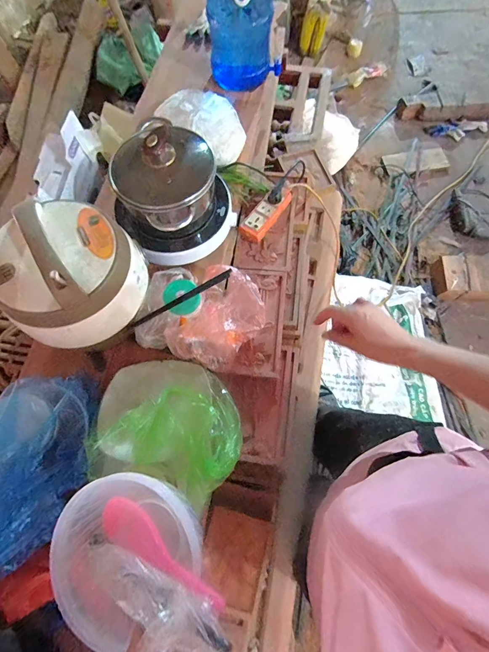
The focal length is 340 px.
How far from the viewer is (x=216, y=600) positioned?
326mm

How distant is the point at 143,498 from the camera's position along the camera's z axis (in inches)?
16.91

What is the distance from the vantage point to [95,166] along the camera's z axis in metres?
0.860

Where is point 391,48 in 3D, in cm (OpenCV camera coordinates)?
(91.8, -173.9, 210.7)

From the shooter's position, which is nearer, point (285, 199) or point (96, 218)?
point (96, 218)

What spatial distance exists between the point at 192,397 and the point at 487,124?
7.256ft

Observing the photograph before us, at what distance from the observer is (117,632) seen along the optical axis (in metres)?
0.393

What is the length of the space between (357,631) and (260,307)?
0.526 metres

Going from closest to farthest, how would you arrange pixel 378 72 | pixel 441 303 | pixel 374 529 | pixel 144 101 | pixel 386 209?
1. pixel 374 529
2. pixel 144 101
3. pixel 441 303
4. pixel 386 209
5. pixel 378 72

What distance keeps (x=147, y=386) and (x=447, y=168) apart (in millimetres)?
2014

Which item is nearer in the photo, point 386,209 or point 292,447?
point 292,447

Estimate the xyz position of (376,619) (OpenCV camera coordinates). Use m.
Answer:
(0.092, 0.206, 0.236)

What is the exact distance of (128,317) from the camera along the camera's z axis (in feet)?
2.015

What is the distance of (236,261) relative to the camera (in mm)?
805

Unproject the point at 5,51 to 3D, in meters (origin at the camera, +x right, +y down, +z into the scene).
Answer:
(-1.338, -1.535, 1.882)

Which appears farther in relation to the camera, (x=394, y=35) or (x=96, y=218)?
(x=394, y=35)

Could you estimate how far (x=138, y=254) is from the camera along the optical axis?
0.630 meters

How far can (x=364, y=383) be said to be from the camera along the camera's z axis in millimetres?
1335

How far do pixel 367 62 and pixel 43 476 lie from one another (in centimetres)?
273.8

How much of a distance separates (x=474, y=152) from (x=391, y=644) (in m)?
2.301

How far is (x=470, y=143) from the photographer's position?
184.0cm

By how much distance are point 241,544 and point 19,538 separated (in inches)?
15.84

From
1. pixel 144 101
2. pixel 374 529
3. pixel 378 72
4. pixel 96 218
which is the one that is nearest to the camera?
pixel 374 529
